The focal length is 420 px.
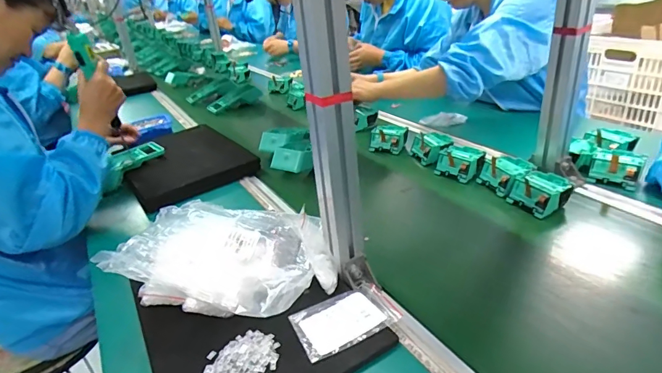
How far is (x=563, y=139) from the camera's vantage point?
72.3 cm

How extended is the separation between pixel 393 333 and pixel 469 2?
92.3 centimetres

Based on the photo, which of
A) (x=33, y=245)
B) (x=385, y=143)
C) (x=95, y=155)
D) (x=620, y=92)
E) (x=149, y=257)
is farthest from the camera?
(x=620, y=92)

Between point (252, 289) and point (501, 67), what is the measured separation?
2.442 ft

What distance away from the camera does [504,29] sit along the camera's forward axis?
0.917 metres

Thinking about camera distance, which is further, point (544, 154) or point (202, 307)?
point (544, 154)

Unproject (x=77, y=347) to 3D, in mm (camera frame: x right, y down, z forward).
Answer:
(-555, 352, 916)

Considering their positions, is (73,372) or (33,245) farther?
(73,372)

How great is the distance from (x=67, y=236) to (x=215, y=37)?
1.690 meters

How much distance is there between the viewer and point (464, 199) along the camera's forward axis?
2.552 ft

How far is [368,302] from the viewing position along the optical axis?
520 mm

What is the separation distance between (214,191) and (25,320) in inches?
17.51

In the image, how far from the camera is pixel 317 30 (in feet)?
1.408

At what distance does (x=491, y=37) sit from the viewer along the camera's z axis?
92.2 cm

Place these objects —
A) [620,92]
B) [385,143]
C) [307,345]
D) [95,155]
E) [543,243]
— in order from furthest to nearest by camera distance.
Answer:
[620,92]
[385,143]
[95,155]
[543,243]
[307,345]

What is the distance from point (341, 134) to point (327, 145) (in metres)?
0.021

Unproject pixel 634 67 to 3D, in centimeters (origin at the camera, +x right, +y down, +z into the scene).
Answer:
(100.8, -39.7, 139.0)

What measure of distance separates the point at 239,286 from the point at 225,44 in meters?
2.167

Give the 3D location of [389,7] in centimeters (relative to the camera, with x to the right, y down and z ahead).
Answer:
(21.9, -67.2, 157.2)

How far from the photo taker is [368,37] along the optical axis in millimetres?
1673

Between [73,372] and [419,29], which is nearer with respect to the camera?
[73,372]

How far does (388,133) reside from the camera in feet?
3.087

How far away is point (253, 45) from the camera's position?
2612 mm
